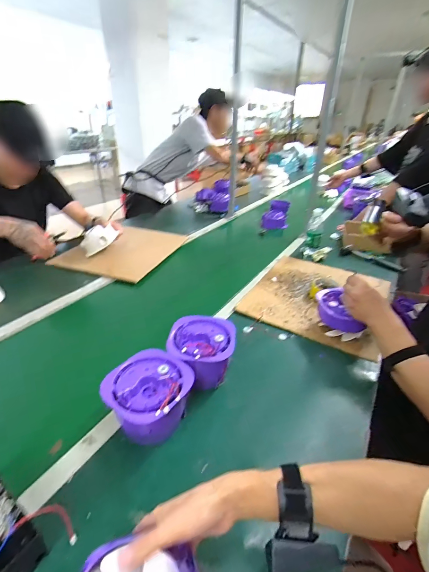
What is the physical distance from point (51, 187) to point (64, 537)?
135.7 centimetres

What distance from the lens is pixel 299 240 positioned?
137.9 cm

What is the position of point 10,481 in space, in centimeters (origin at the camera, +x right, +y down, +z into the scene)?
(-57.5, 55.0, 81.1)

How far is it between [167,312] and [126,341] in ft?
0.592

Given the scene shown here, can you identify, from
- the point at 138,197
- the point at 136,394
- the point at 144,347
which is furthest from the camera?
the point at 138,197

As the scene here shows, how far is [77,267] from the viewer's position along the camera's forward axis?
3.383 ft

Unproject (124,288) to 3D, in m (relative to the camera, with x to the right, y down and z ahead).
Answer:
(-0.327, 0.008, 1.049)

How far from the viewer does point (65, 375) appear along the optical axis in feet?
3.184

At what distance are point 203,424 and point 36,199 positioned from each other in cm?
127.0

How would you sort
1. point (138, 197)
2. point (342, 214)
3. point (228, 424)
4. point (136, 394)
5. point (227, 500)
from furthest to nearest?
1. point (342, 214)
2. point (138, 197)
3. point (228, 424)
4. point (136, 394)
5. point (227, 500)

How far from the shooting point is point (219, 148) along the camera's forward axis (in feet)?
5.559

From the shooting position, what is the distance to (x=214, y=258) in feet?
6.585

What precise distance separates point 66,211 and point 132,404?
1.227 metres

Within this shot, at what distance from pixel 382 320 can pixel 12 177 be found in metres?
1.429

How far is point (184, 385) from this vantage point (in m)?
0.507

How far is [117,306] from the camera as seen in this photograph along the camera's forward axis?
1.049 m

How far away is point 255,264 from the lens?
182.1 cm

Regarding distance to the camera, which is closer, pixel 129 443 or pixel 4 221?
pixel 129 443

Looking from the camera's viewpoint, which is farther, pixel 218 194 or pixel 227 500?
pixel 218 194

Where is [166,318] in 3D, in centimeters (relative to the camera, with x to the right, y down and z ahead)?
(-18.5, 12.5, 109.7)

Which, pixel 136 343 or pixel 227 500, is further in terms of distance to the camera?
pixel 136 343

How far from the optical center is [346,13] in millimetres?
1145

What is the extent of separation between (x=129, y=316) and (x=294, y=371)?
2.115 feet
